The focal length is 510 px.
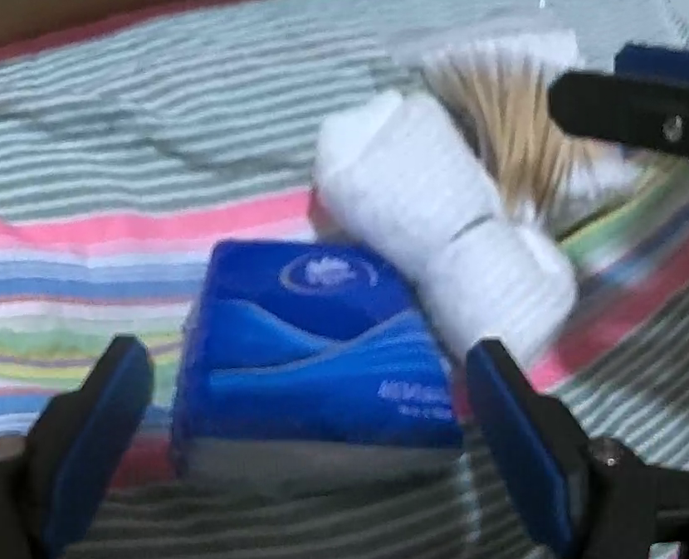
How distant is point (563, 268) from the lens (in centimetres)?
13.9

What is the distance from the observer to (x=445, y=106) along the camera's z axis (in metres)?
0.161

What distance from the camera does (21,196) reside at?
128 millimetres

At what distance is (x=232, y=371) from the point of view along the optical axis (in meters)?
0.092

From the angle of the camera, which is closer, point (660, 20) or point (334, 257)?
point (334, 257)

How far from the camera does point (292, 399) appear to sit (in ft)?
0.290

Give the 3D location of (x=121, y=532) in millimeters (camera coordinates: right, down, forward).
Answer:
(-42, 51, 85)

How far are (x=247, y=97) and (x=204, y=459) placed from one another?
11.5 cm

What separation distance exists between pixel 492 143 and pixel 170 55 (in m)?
0.113

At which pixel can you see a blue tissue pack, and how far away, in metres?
(315, 344), 0.104 metres

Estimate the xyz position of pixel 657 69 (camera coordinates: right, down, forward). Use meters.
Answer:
(0.118, -0.073, 0.151)

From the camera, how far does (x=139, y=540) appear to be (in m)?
0.086

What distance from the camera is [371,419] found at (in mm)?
90

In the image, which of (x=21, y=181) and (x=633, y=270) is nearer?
(x=21, y=181)

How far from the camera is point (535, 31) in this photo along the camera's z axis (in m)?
0.158

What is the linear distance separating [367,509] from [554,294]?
7.5 centimetres

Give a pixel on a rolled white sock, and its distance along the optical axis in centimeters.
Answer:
(439,203), 13.6 centimeters

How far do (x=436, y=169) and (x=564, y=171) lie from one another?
0.172ft
